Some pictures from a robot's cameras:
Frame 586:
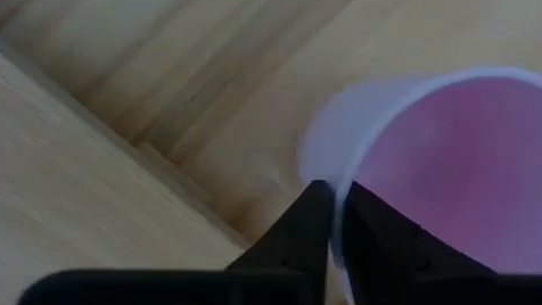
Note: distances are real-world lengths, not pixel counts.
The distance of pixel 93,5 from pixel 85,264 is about 4.1 inches.
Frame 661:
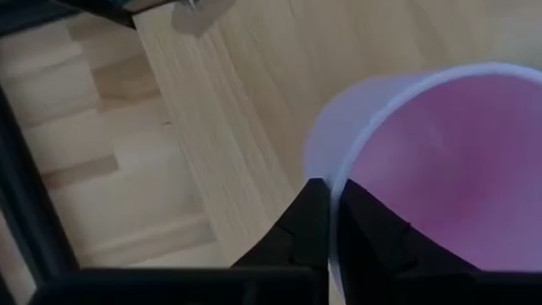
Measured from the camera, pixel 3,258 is 11.4 inches away.
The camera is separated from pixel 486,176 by 5.3 inches.
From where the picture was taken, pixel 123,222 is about 11.1 inches away.
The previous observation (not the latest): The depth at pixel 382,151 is 6.6 inches.
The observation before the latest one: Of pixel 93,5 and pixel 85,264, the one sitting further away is pixel 93,5.
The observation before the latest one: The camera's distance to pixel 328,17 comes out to 6.7 inches.
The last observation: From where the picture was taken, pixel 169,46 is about 8.5 inches away.
